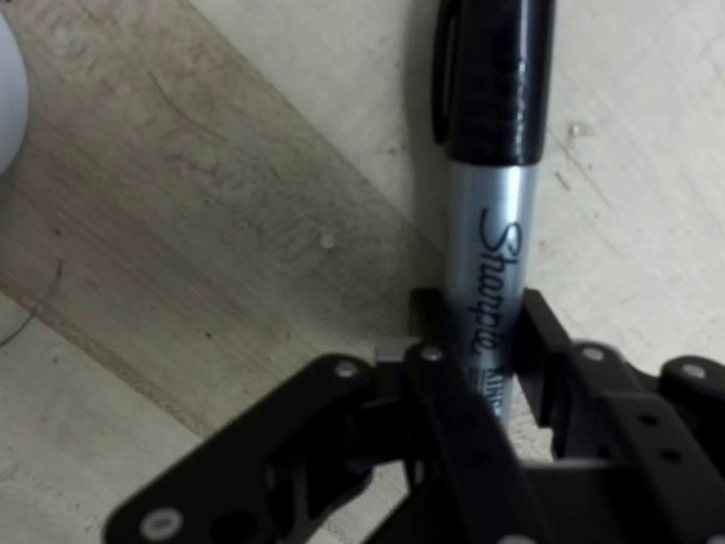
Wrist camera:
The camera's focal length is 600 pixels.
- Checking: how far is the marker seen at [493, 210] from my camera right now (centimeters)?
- Depth: 14.0 cm.
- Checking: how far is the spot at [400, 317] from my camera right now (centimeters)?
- Depth: 17.2 cm.
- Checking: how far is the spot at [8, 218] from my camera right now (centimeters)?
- Depth: 15.7 cm.
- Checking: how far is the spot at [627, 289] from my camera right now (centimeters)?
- Depth: 17.1 cm.
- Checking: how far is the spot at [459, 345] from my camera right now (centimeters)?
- Depth: 15.4 cm.
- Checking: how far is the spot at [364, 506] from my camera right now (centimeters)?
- Depth: 19.7 cm.
